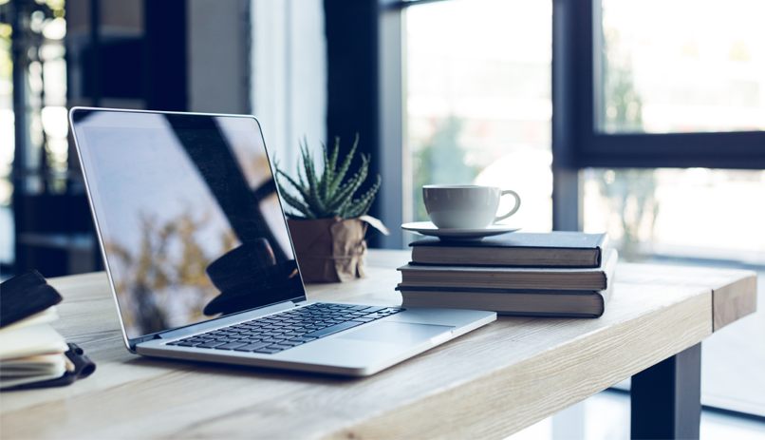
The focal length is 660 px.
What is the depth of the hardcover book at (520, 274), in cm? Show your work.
Endpoints: (401, 285), (614, 268)
Actual size ≈ 24.2 cm
Size in the image = sqrt((614 - 401)^2 + (285 - 268)^2) = 214 px
Distance = focal length * actual size / size in the image = 660 * 24.2 / 214 = 74.6 cm
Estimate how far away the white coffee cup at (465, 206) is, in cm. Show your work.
Endpoints: (424, 205), (520, 205)
Actual size ≈ 12.2 cm
Size in the image = 520 - 424 = 96 px
Distance = focal length * actual size / size in the image = 660 * 12.2 / 96 = 83.9 cm
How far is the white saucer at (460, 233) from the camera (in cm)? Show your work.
Endpoints: (401, 226), (517, 230)
Actual size ≈ 14.7 cm
Size in the image = sqrt((517 - 401)^2 + (230 - 226)^2) = 116 px
Distance = focal length * actual size / size in the image = 660 * 14.7 / 116 = 83.6 cm
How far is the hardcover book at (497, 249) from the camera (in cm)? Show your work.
Endpoints: (412, 249), (604, 249)
Actual size ≈ 22.7 cm
Size in the image = 604 - 412 = 192 px
Distance = focal length * actual size / size in the image = 660 * 22.7 / 192 = 78.0 cm
